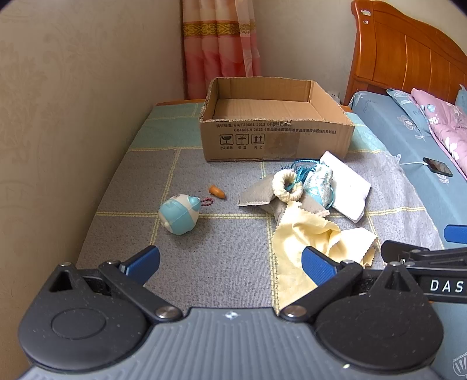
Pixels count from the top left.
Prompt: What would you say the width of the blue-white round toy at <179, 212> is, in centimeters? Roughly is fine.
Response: 5

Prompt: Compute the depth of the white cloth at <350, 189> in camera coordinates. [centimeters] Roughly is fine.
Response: 27

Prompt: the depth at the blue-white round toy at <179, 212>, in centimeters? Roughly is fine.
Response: 23

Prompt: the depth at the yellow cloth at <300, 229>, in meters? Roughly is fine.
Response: 0.22

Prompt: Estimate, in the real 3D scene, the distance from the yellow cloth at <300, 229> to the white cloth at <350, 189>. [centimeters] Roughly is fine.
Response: 11

